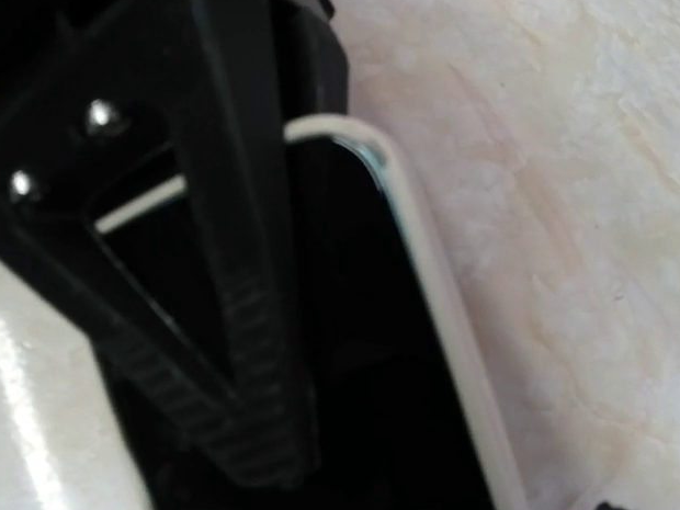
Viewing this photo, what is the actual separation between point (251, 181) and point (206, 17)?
0.90 inches

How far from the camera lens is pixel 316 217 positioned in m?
0.085

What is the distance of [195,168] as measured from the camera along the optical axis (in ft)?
0.250

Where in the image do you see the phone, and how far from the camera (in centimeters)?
(361,355), 8.6 centimeters

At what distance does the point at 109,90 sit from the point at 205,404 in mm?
51

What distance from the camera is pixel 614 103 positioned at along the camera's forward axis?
0.294 m

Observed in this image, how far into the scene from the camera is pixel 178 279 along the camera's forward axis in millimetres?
98

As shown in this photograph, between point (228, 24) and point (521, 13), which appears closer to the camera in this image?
point (228, 24)

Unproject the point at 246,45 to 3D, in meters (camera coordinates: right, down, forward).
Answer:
(-0.013, -0.030, 0.076)

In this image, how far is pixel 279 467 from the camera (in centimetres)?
8.6

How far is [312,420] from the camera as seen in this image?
0.088m

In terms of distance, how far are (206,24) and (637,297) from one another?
24.0cm

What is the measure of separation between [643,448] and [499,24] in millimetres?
239

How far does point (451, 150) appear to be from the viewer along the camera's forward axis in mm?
263

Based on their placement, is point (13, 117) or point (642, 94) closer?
point (13, 117)

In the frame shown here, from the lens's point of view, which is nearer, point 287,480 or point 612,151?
point 287,480

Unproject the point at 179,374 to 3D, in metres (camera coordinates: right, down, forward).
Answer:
(-0.026, 0.020, 0.088)

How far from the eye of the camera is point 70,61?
7.3cm
